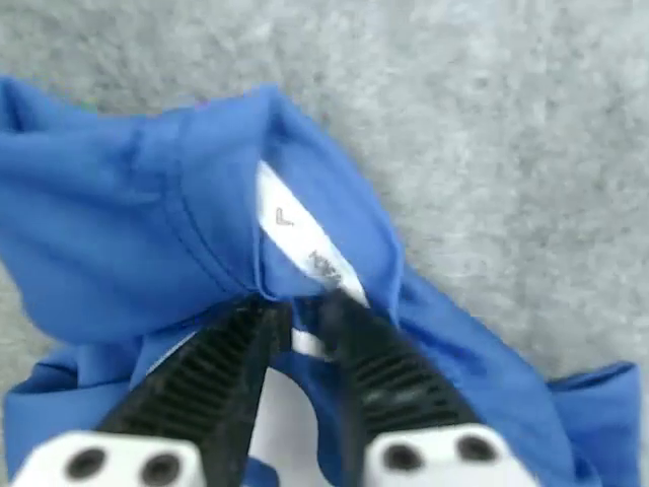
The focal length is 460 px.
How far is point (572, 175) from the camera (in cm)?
11.3
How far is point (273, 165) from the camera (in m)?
0.11
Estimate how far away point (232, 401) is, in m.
0.09
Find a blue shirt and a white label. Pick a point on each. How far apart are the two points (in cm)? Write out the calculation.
Blue shirt: at (153, 203), depth: about 11.0 cm
White label: at (305, 249), depth: about 11.4 cm
Offset in the image plane: about 3.8 cm
Depth offset = 11.4 - 11.0 = 0.4 cm
Distance = sqrt(offset in the image plane^2 + depth offset^2) = sqrt(3.8^2 + 0.4^2) = 3.8 cm
